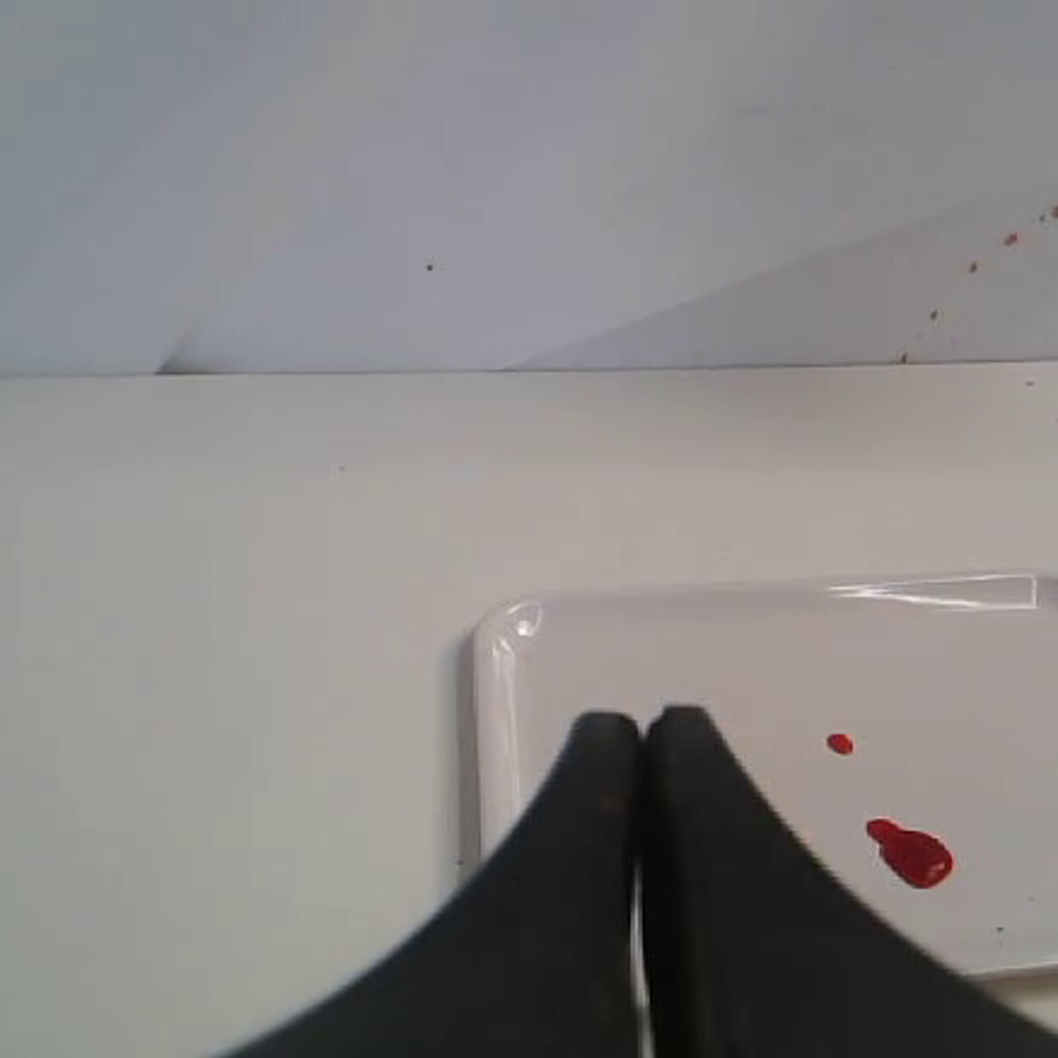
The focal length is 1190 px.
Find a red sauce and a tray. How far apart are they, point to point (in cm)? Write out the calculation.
Red sauce: pixel (919, 858), depth ~ 36.4 cm
Tray: pixel (1010, 723), depth ~ 42.0 cm
Gap across the image ~ 5.6 cm
Depth gap = 42.0 - 36.4 = 5.6 cm
Total distance = sqrt(gap across the image**2 + depth gap**2) = sqrt(5.6**2 + 5.6**2) = 7.9 cm
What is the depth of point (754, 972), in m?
0.07
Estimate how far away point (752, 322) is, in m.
0.69
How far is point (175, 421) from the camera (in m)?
0.62
